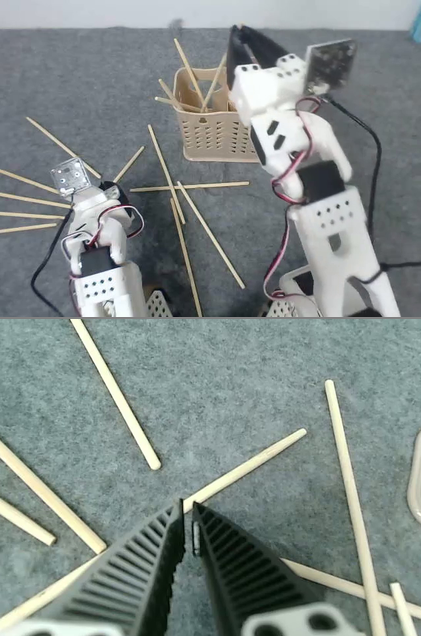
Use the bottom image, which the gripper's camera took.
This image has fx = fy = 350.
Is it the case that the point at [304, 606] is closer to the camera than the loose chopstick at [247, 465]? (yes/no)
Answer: yes
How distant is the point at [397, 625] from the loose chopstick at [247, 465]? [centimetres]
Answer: ~9.9 centimetres
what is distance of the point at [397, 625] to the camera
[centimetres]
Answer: ~15.5 centimetres
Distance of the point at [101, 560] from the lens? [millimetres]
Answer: ~98 millimetres
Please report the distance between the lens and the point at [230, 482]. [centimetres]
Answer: ~17.1 centimetres
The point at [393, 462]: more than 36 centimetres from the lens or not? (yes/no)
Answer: no
